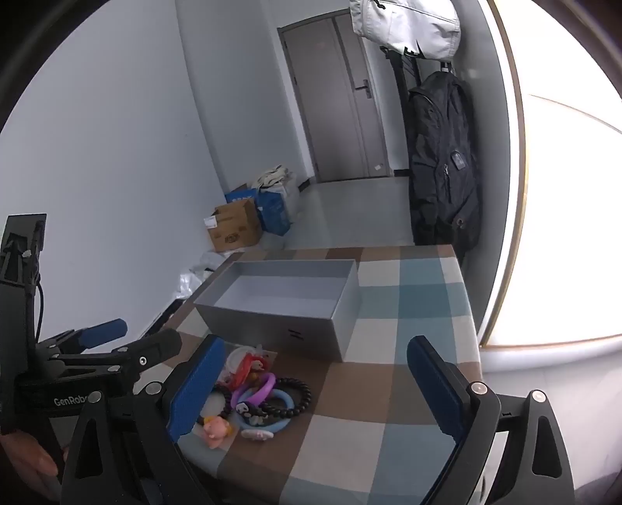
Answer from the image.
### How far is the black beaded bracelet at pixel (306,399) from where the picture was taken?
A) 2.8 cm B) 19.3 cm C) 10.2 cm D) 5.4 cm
B

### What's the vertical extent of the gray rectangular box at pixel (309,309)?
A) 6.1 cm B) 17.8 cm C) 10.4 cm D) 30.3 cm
A

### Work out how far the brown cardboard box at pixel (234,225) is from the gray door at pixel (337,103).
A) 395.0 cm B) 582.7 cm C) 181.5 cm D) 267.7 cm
C

